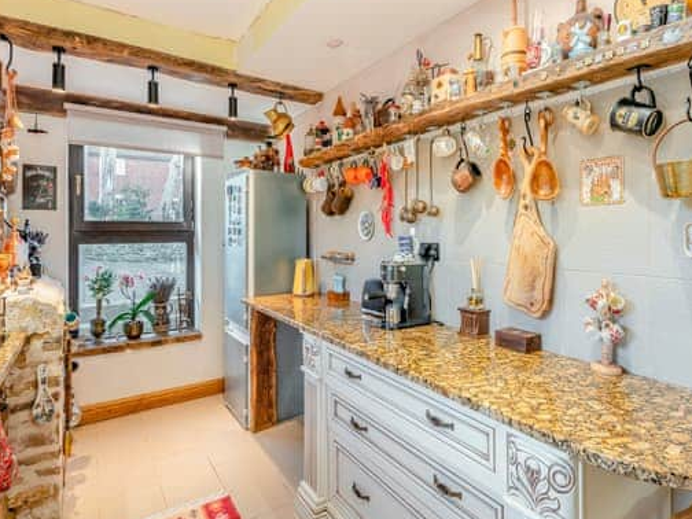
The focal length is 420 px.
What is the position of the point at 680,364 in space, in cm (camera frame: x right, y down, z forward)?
(96, 30, 120)

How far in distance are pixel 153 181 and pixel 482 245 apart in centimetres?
280

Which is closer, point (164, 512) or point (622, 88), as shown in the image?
point (622, 88)

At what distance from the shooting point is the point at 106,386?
125 inches

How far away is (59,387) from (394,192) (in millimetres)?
1905

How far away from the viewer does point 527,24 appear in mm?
1566

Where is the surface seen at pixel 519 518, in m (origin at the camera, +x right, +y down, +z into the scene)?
(0.43, 0.63, 1.04)

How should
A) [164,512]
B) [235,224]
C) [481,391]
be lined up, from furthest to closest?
[235,224] → [164,512] → [481,391]

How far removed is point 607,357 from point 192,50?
101 inches

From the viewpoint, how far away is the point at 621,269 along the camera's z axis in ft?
4.37

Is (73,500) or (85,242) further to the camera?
(85,242)

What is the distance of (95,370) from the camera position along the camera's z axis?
10.3ft

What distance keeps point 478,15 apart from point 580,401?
1.58m

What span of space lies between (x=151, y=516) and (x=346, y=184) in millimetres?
2021

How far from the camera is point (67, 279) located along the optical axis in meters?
3.10

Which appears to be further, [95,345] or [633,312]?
[95,345]

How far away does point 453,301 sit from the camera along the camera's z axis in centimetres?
196

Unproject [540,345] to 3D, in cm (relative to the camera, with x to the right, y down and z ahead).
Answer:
(72, 32, 156)

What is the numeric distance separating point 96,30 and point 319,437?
2.31 metres

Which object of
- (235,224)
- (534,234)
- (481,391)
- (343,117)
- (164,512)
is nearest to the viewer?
(481,391)

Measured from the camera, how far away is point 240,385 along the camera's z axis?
3036 millimetres

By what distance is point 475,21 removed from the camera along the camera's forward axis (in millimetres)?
1795

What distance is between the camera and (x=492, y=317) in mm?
1767
